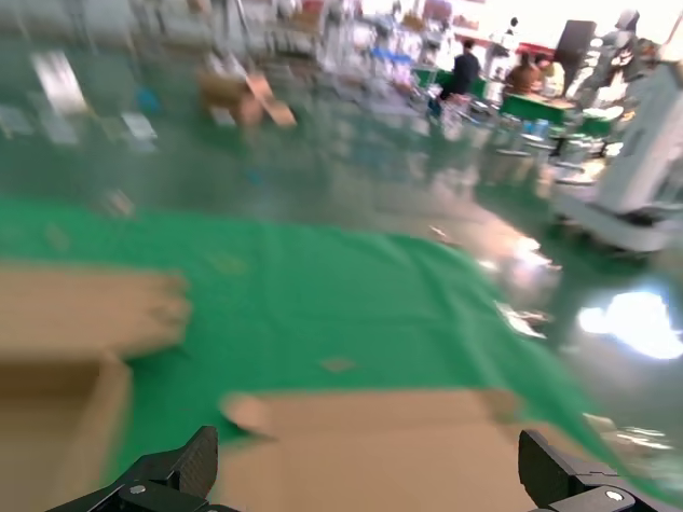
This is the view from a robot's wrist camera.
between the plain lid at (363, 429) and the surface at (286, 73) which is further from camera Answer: The surface at (286, 73).
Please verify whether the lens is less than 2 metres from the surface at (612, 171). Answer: No.
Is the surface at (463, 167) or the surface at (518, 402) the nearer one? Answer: The surface at (518, 402).
